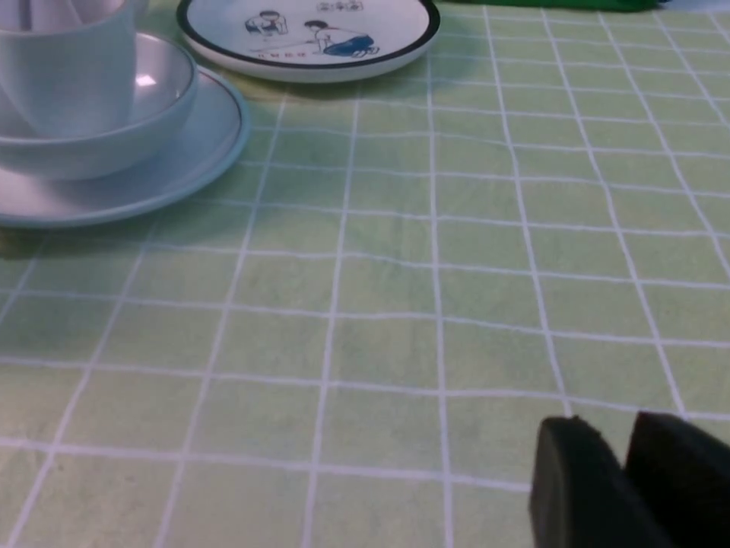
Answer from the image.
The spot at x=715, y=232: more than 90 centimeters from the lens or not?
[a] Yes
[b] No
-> b
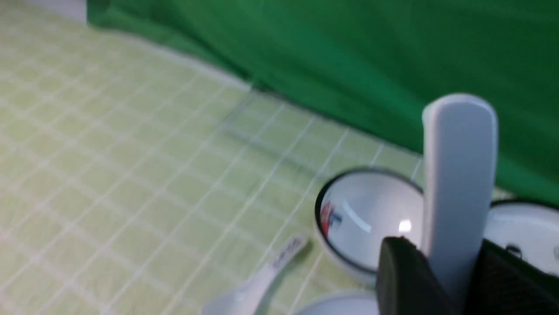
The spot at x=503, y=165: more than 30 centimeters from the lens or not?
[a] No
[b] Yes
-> b
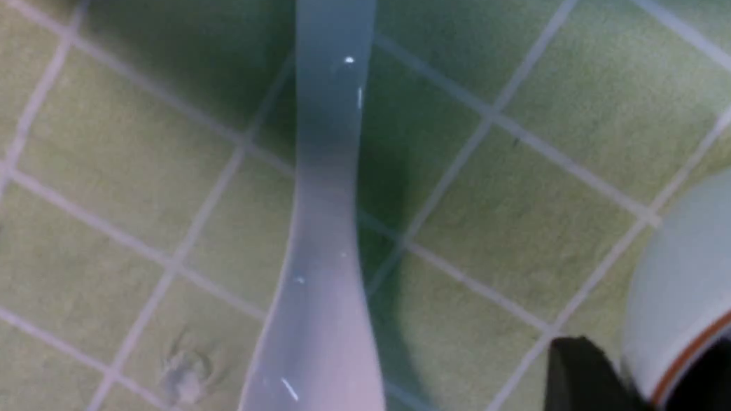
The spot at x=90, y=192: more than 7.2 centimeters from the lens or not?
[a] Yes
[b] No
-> a
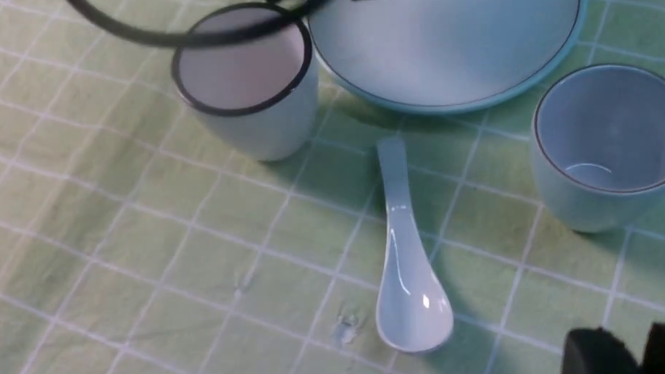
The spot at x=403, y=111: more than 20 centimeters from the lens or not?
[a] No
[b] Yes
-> b
